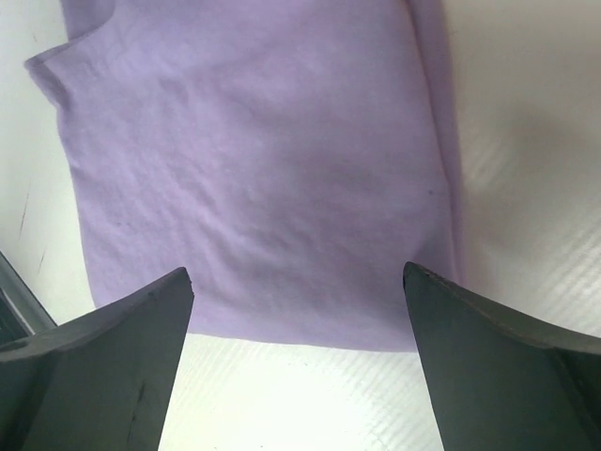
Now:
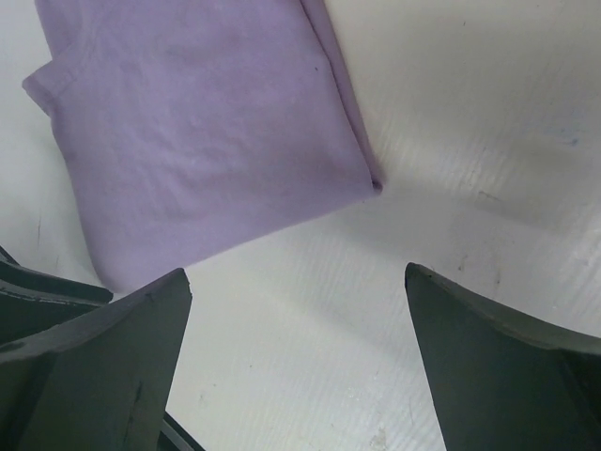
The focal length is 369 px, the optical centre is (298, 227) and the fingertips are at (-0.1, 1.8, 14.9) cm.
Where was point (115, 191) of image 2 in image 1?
[131, 226]
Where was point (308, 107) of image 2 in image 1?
[407, 233]
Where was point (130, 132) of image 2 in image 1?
[160, 164]
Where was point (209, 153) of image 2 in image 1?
[266, 238]
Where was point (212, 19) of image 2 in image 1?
[302, 79]
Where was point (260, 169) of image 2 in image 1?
[330, 283]
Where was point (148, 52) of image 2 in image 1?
[203, 83]
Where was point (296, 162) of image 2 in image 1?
[378, 291]
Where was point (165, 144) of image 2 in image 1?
[207, 200]
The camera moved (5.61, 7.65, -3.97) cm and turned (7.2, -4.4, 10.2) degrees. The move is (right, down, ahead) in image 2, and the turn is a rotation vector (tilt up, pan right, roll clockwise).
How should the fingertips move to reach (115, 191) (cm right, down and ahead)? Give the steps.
Match in image 1: (131, 226)
Lens distortion: small
With the camera's turn undone = (131, 226) rotated by (-7.2, 4.4, -10.2) degrees = (169, 298)
Disparity in y = 298 - 191 = 107 px
Pixels from centre = 298 - 227 = 71 px
Depth = (focal length * move down - pixels from centre * move ahead) / disparity = (369 * 7.65 - 71 * (-3.97)) / 107 = (2822.85 - (-281.87)) / 107 = 3104.72 / 107 = 29.0 cm
Right of the camera = (x - centre x) * depth / focal length = (115 - 298) * 29.0 / 369 = -14.4 cm
Down from the camera = (y - centre y) * depth / focal length = (191 - 227) * 29.0 / 369 = -2.8 cm
Offset = (right, down, depth) - fingertips = (-14.4, -2.8, 29.0) - (-0.1, 1.8, 14.9) = (-14.3, -4.6, 14.1) cm
Between the fingers? no
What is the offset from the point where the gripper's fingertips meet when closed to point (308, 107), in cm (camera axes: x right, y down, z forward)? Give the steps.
Match in image 1: (407, 233)
Lens distortion: small
With the camera's turn undone = (407, 233) rotated by (-7.2, 4.4, -10.2) degrees = (443, 258)
Disparity in y = 258 - 107 = 151 px
Pixels from centre = 258 - 227 = 31 px
Depth = (focal length * move down - pixels from centre * move ahead) / disparity = (369 * 7.65 - 31 * (-3.97)) / 151 = (2822.85 - (-123.07)) / 151 = 2945.92 / 151 = 19.5 cm
Right of the camera = (x - centre x) * depth / focal length = (308 - 298) * 19.5 / 369 = 0.5 cm
Down from the camera = (y - centre y) * depth / focal length = (107 - 227) * 19.5 / 369 = -6.3 cm
Offset = (right, down, depth) - fingertips = (0.5, -6.3, 19.5) - (-0.1, 1.8, 14.9) = (0.6, -8.1, 4.6) cm
Between the fingers? no
